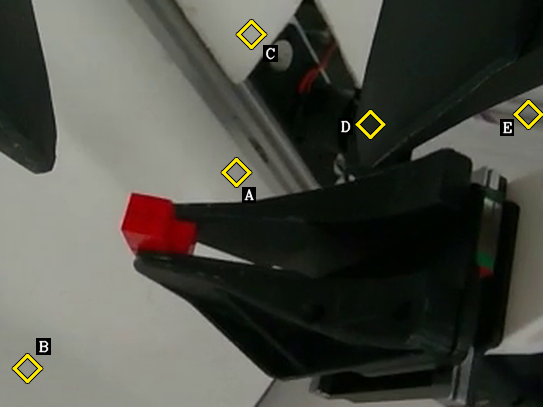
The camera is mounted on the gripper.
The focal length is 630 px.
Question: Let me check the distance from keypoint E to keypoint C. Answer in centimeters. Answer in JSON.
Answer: {"answer_cm": 37.7}

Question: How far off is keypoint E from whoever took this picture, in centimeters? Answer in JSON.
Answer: {"answer_cm": 78.4}

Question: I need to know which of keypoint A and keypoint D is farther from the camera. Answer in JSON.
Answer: {"answer": "keypoint A"}

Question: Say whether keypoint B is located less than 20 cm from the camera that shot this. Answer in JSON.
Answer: {"answer": false}

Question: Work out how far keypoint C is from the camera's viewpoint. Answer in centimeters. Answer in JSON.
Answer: {"answer_cm": 58.8}

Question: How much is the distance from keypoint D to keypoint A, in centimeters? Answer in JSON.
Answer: {"answer_cm": 48.9}

